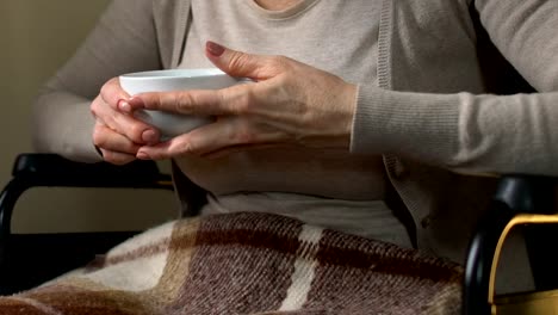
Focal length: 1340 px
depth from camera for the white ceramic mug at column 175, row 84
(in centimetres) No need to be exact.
104 cm
